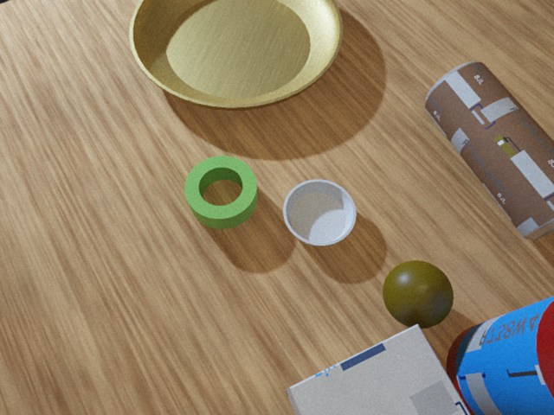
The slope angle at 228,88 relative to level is 0°.
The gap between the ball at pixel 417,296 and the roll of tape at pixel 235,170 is 10 centimeters.
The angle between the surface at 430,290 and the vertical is 81°.
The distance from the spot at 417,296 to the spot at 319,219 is 9 centimeters.
